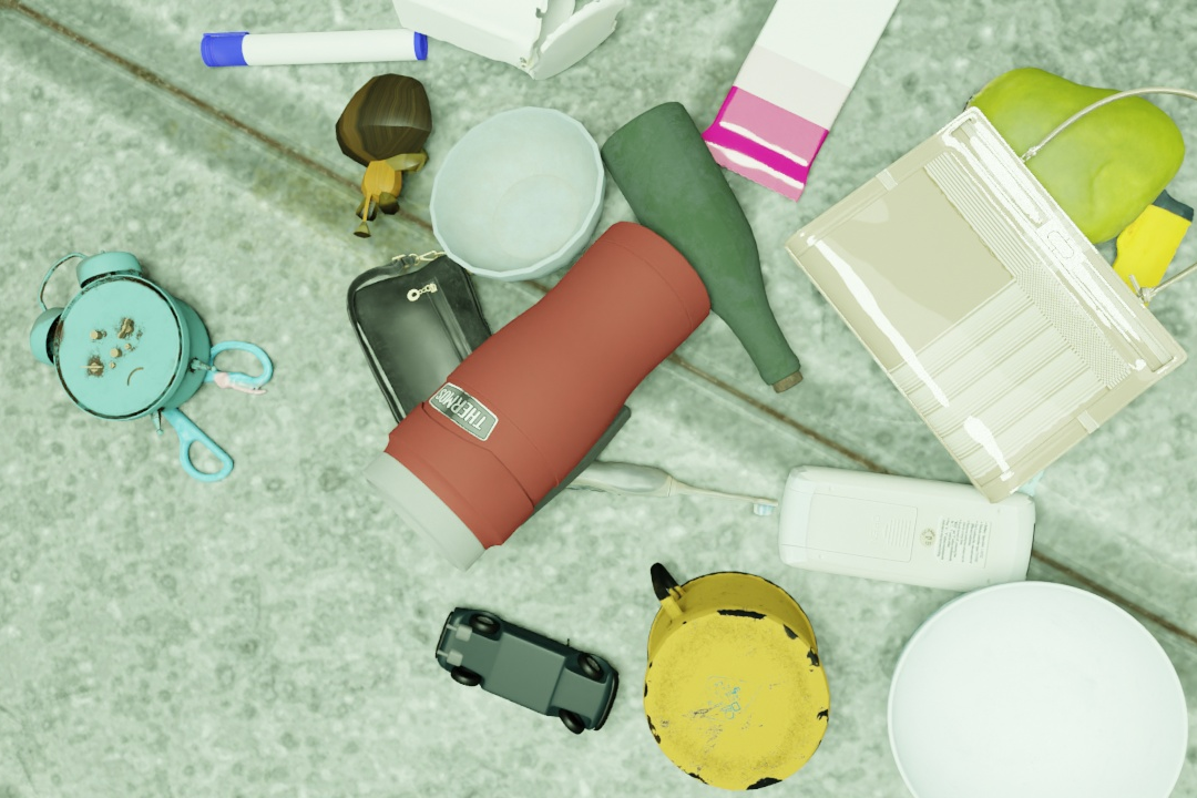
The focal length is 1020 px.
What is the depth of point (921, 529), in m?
0.568
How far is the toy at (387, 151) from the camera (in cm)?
60.8
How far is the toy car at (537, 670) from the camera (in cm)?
61.5
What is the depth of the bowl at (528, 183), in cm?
59.7
